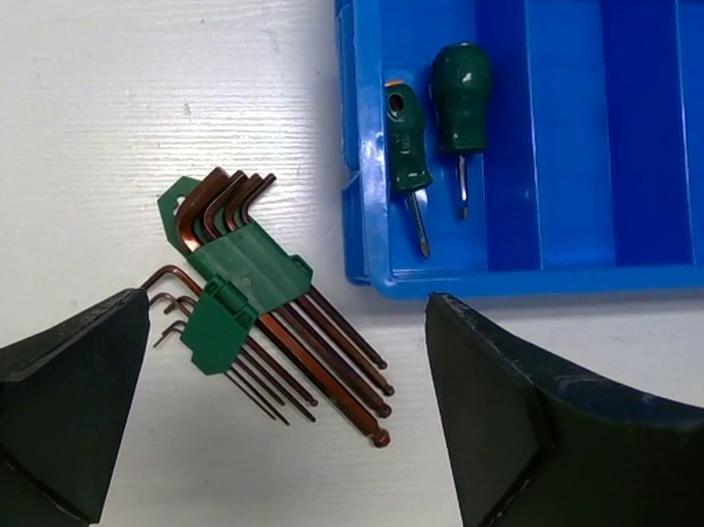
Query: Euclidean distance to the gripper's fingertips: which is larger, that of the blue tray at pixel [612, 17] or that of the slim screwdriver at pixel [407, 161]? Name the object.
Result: the blue tray
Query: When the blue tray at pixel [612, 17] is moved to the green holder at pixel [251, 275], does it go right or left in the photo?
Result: left
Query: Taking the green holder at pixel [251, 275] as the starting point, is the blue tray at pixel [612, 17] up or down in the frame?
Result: up
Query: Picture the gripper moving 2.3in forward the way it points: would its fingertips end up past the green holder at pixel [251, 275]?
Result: nope
